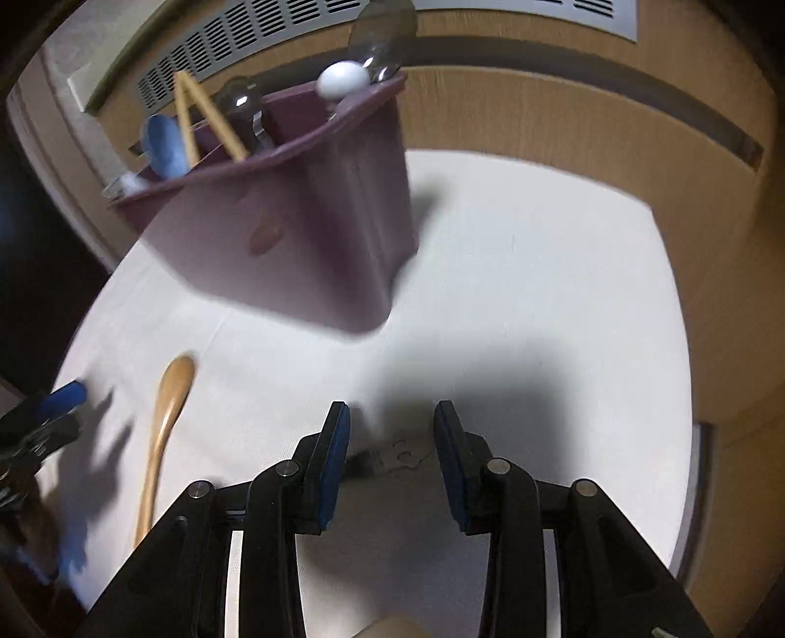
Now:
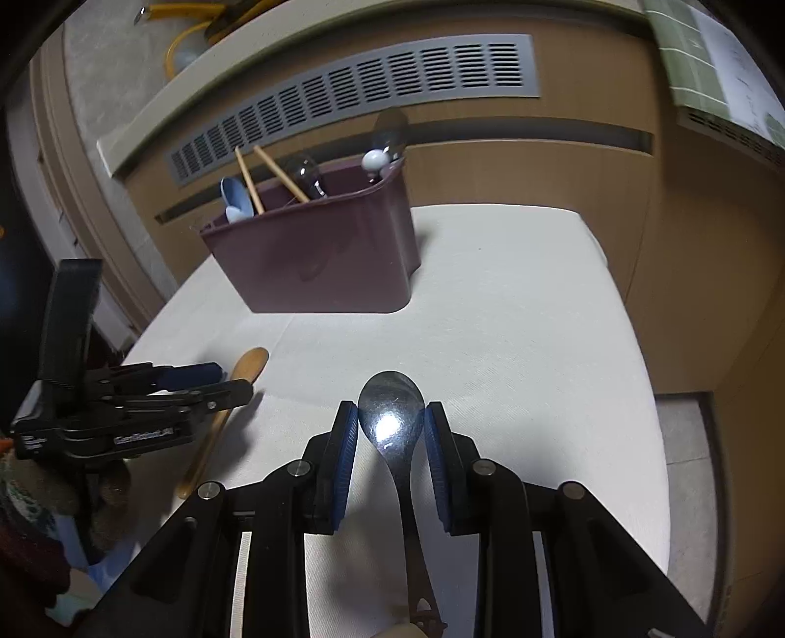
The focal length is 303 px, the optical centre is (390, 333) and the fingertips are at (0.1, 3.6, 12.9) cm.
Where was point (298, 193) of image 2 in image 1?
[228, 142]
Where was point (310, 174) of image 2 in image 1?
[253, 106]
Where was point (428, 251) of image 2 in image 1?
[433, 226]
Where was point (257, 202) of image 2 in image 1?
[191, 151]
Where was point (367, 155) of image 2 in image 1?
[328, 71]
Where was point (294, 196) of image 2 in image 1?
[223, 145]
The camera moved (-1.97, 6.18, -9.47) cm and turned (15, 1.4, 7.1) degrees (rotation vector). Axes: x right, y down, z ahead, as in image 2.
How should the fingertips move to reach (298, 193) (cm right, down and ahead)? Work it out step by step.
Match in image 1: (228, 142)
Lens distortion: too large to triangulate
Estimated depth ≈ 23.0 cm
Right of the camera ≈ -7.9 cm
Down from the camera ≈ -11.9 cm
From the fingertips = (right, down, depth) − fingertips = (-7.9, -11.9, 23.0) − (0.1, 3.6, 12.9) = (-8.0, -15.5, 10.1) cm
Between the fingers? no
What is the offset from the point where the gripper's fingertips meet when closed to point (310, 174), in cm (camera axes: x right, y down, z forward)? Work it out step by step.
Match in image 1: (253, 106)
Lens distortion: too large to triangulate
Estimated depth ≈ 23.1 cm
Right of the camera ≈ -6.9 cm
Down from the camera ≈ -13.7 cm
From the fingertips = (right, down, depth) − fingertips = (-6.9, -13.7, 23.1) − (0.1, 3.6, 12.9) = (-7.0, -17.3, 10.2) cm
Between the fingers? no
